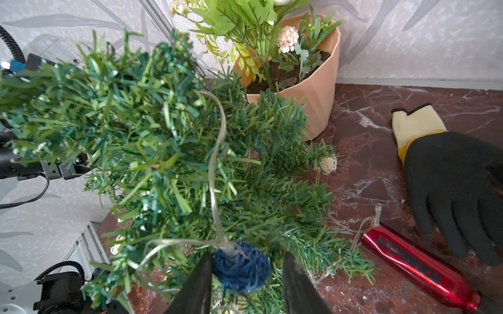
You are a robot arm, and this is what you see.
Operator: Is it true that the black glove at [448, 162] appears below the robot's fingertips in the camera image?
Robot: No
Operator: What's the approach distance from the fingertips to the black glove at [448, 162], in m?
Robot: 0.179 m
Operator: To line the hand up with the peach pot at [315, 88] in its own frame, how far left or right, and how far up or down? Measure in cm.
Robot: Right 11.0 cm / up 5.4 cm
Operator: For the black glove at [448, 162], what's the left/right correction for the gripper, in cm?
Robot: Right 30.9 cm
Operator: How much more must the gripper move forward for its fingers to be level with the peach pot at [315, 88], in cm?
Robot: 24.1 cm
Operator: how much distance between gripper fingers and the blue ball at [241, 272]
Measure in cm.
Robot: 0.8 cm
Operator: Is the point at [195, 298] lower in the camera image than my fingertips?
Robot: Yes
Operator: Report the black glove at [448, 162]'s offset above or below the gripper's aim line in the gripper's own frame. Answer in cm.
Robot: Down 3.9 cm
